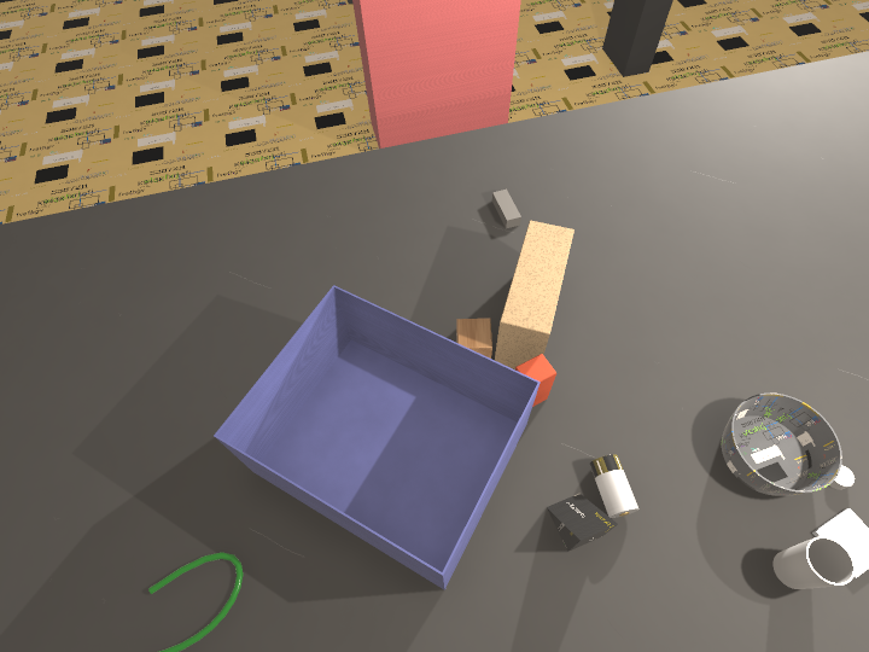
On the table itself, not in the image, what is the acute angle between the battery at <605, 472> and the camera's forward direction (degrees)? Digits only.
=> 9
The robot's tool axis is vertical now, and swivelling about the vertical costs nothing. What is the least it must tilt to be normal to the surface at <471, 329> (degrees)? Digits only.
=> 0
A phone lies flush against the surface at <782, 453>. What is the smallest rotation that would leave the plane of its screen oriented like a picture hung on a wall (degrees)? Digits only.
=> 90
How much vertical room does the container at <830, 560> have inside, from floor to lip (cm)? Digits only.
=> 6
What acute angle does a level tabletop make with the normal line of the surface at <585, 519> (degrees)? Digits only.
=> 37
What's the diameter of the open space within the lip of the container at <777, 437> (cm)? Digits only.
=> 11
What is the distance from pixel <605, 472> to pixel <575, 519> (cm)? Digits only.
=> 7
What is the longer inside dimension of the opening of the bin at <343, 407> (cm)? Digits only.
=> 25
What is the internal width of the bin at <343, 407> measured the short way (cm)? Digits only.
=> 20
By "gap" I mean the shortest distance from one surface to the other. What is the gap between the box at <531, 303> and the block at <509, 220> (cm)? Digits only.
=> 8
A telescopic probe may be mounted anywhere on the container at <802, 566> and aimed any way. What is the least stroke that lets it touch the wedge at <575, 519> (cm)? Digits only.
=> 17
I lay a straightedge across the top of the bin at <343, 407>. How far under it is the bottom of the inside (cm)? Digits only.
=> 12
